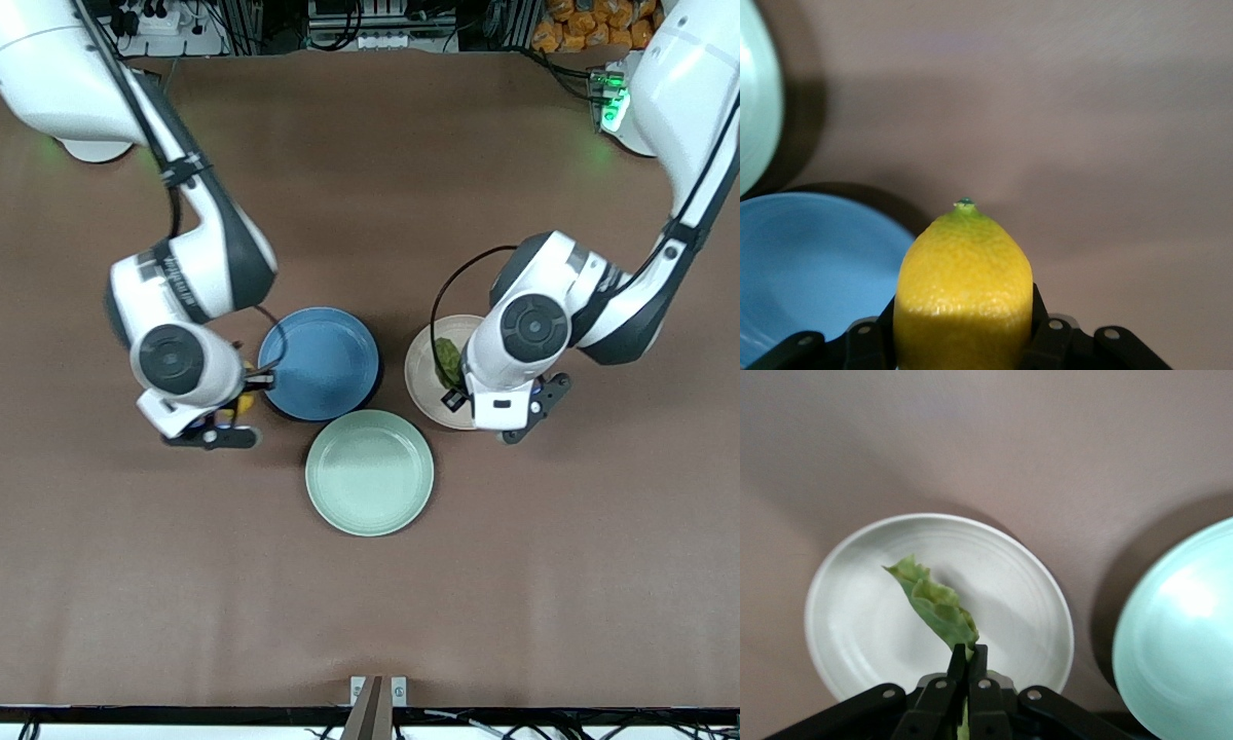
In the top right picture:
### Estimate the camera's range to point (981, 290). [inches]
4.1

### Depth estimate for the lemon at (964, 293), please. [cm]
10.2

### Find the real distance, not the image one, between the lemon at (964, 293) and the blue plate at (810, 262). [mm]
198

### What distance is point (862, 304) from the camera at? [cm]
25.9

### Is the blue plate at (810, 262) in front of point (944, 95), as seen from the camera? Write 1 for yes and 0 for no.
0

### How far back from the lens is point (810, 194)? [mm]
213

